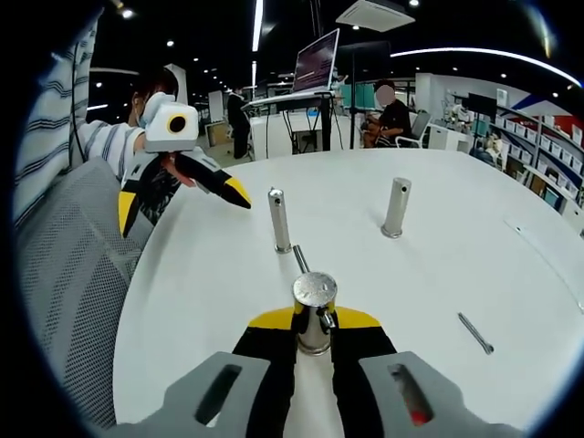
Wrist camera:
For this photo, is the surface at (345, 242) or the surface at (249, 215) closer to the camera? surface at (345, 242)
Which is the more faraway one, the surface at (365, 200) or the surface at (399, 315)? surface at (365, 200)
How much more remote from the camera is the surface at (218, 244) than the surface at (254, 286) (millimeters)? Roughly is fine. 49
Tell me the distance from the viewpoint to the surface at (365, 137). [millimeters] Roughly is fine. 1955
